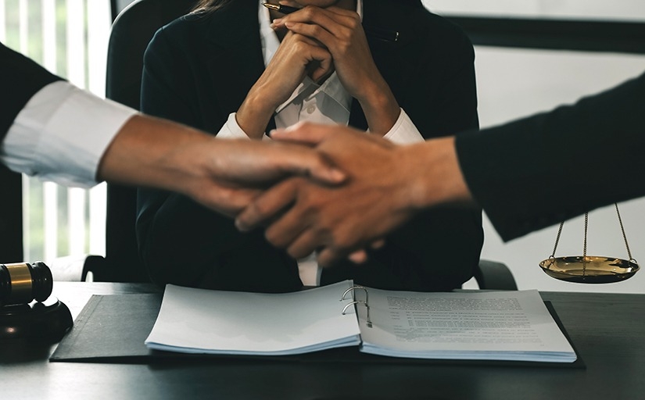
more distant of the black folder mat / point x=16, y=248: point x=16, y=248
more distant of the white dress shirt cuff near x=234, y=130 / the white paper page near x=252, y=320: the white dress shirt cuff
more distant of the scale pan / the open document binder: the scale pan
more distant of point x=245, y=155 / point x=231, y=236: point x=231, y=236
